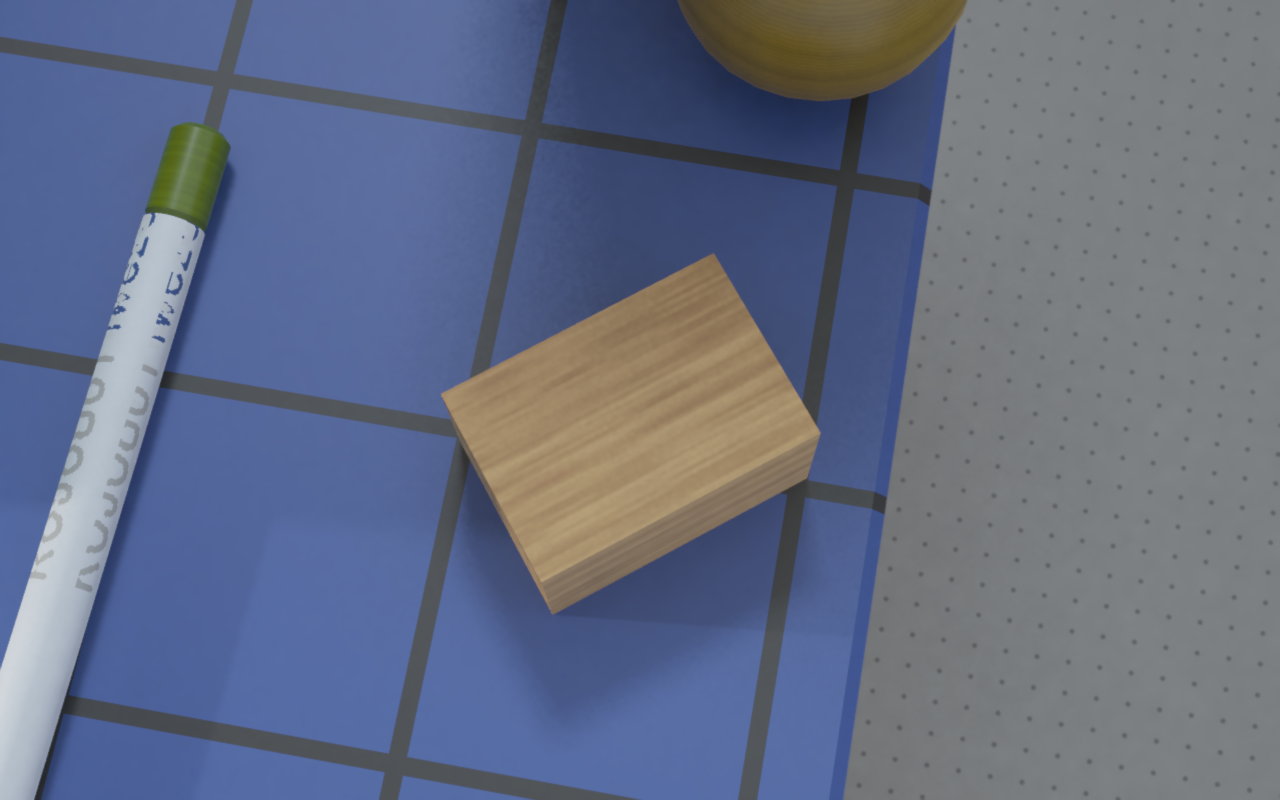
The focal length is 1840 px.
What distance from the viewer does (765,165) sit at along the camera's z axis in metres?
0.267

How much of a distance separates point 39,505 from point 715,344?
0.097 metres

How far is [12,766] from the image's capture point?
0.773ft

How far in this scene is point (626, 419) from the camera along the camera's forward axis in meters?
0.232

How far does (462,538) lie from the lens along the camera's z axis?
25.2cm

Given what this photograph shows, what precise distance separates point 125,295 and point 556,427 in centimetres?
6.7

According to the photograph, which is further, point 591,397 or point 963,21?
point 963,21

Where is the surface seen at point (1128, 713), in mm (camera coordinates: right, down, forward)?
(302, 194, 1140)

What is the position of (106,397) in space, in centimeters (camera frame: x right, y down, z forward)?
(-7.2, 0.0, 24.9)

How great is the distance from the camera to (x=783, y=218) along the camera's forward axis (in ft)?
0.868

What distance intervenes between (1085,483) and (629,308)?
99.0 cm

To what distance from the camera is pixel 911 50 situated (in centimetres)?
24.5

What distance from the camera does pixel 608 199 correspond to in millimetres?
266

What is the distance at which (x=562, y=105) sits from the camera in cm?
27.0

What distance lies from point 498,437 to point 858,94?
0.070 meters

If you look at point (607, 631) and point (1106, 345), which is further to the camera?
point (1106, 345)

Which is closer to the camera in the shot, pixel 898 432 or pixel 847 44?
pixel 847 44

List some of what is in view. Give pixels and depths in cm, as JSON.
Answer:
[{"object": "block", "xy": [633, 432], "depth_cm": 23.2}]
